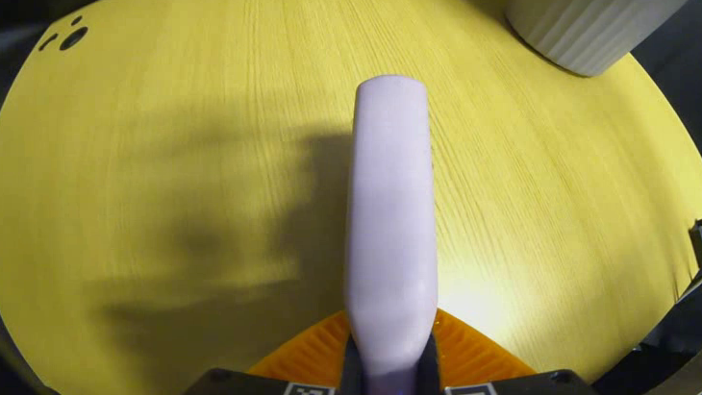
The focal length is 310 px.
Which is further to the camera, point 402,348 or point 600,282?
point 600,282

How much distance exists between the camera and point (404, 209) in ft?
0.351

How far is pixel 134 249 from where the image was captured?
7.38 inches

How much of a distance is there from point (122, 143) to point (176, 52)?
112mm

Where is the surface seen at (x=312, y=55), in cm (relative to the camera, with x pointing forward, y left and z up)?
(23.7, 3.7, 13.7)

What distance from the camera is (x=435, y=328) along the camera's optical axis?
0.371 ft

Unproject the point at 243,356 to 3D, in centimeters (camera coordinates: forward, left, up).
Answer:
(17.5, 7.6, -12.3)

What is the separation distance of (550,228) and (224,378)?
0.250m

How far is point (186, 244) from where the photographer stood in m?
0.194

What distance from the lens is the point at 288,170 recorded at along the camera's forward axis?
0.693 ft

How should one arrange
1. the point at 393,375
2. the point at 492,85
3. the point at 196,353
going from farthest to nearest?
the point at 492,85 → the point at 196,353 → the point at 393,375

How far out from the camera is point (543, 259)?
20.8 cm

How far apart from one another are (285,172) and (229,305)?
112mm

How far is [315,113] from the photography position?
22.3 centimetres

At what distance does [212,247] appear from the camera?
0.196 meters

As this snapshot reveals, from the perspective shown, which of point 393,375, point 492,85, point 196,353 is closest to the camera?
point 393,375

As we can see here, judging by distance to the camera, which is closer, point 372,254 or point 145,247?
point 372,254

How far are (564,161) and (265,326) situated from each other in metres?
0.292

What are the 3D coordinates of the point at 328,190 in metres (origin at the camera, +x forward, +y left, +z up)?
(0.210, 0.016, 0.005)

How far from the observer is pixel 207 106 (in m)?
0.220

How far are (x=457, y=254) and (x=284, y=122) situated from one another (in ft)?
0.547

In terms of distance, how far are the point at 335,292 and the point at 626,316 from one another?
295 millimetres
